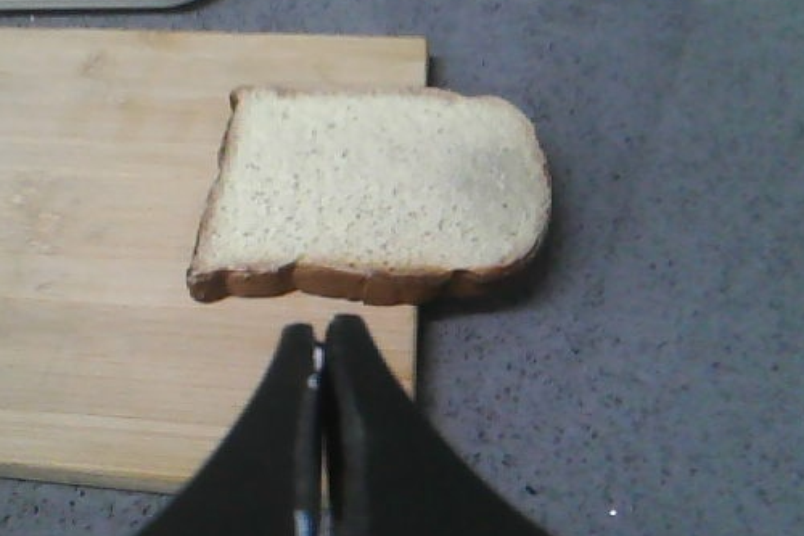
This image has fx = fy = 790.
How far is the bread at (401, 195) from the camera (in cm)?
31.0
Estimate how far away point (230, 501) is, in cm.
7.1
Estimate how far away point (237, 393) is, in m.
0.279
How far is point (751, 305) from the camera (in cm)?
30.7
